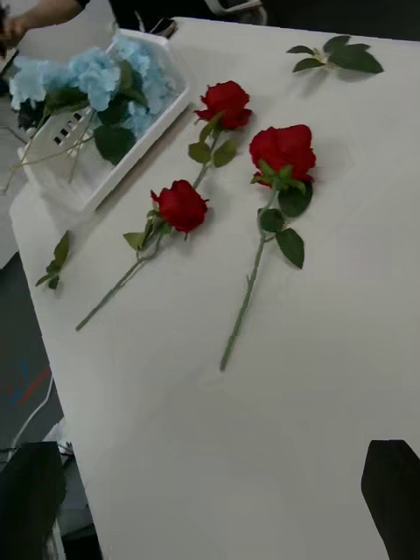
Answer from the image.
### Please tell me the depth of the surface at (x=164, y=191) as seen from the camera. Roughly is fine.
~505 mm

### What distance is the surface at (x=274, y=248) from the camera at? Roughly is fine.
~436 mm

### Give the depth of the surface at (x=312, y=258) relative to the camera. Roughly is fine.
~401 mm

